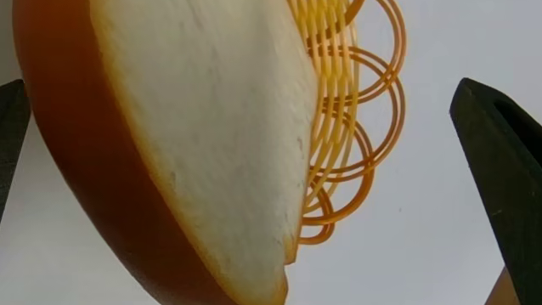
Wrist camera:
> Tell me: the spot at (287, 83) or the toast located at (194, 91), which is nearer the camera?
Should be the toast located at (194, 91).
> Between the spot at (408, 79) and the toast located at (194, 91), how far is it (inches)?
9.9 in
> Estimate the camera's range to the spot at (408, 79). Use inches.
13.4 in.
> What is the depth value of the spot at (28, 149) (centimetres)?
Roughly 17.0 cm from the viewpoint.
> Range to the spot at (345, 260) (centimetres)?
Its depth is about 31.1 cm.
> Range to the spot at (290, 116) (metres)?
About 0.173 m.
